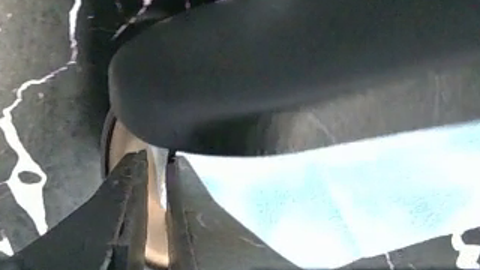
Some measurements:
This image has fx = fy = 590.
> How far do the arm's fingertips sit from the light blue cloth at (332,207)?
6.5 cm.
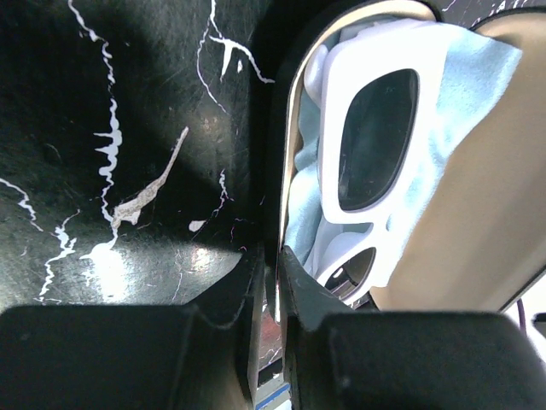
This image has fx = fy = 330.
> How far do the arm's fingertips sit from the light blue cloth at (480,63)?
10.3 cm.
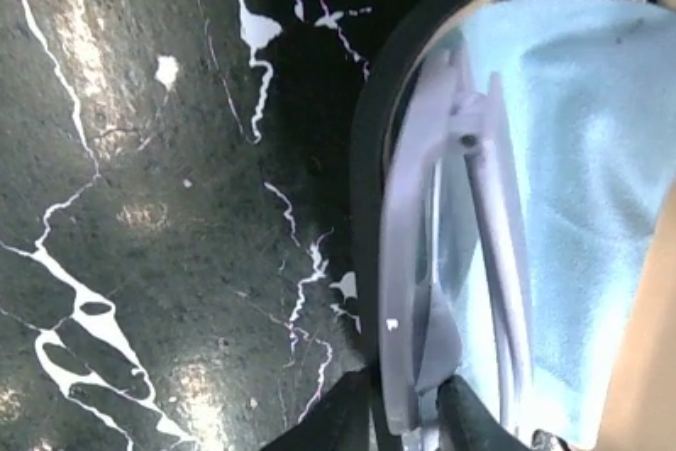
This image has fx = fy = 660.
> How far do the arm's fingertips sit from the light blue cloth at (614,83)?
7.7 cm.
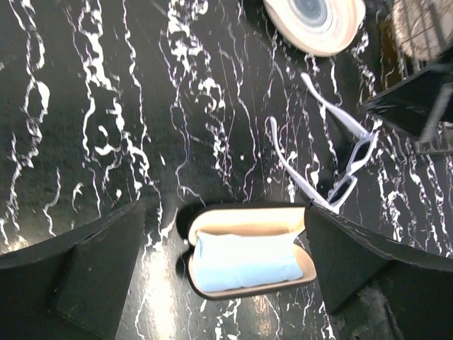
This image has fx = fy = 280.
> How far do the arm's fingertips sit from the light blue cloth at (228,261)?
18.4 cm.
